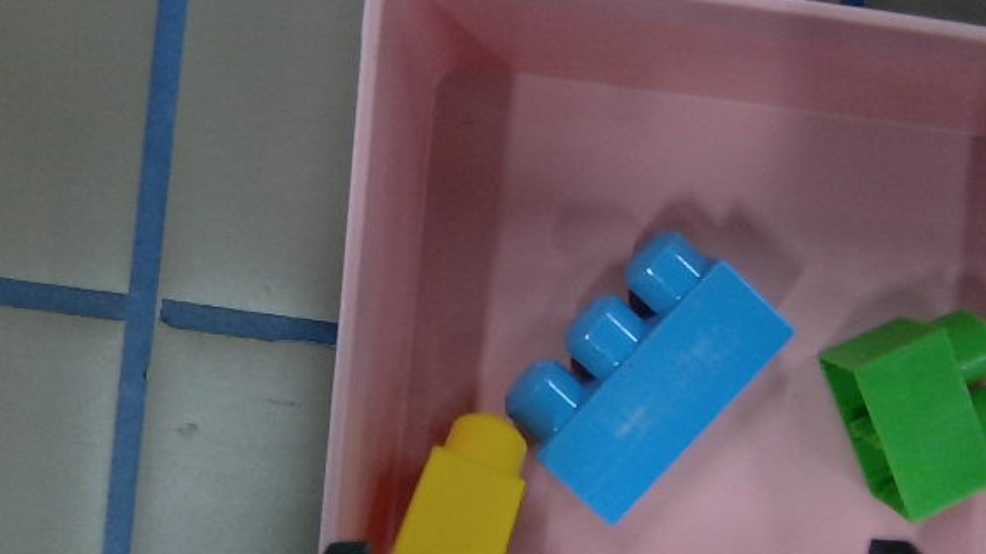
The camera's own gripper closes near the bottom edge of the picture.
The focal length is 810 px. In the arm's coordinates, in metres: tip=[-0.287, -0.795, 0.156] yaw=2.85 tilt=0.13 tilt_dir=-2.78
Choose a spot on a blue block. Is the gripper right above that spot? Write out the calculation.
Blue block: pixel (668, 368)
Going straight down, the gripper lands at: (566, 417)
Gap right in the picture ≈ 0.036 m
Gap up in the picture ≈ 0.016 m
Picture right, in the arm's axes = (cos(yaw), sin(yaw)) = (cos(2.85), sin(2.85)) = (-0.958, 0.287)
Picture up, in the arm's axes = (-sin(yaw), cos(yaw)) = (-0.287, -0.958)
Move = gap right × picture right + gap up × picture up = 0.036 × (-0.958, 0.287) + 0.016 × (-0.287, -0.958) = (-0.039, -0.005) m
New position = tip + move = (-0.287, -0.795) + (-0.039, -0.005) = (-0.326, -0.800) m
Length of the move = √((-0.039)² + (-0.005)²) = 0.039 m
Lined up (within 0.02 m)? 0.039 ≥ 0.02, so no
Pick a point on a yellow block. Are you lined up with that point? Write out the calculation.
Yellow block: pixel (455, 533)
Going straight down, the gripper lands at: (566, 417)
Gap right in the picture ≈ -0.038 m
Gap up in the picture ≈ -0.034 m
Picture right, in the arm's axes = (cos(yaw), sin(yaw)) = (cos(2.85), sin(2.85)) = (-0.958, 0.287)
Picture up, in the arm's axes = (-sin(yaw), cos(yaw)) = (-0.287, -0.958)
Move = gap right × picture right + gap up × picture up = -0.038 × (-0.958, 0.287) + (-0.034) × (-0.287, -0.958) = (0.046, 0.022) m
New position = tip + move = (-0.287, -0.795) + (0.046, 0.022) = (-0.241, -0.773) m
Length of the move = √(0.046² + 0.022²) = 0.051 m
Lined up (within 0.02 m)? 0.051 ≥ 0.02, so no
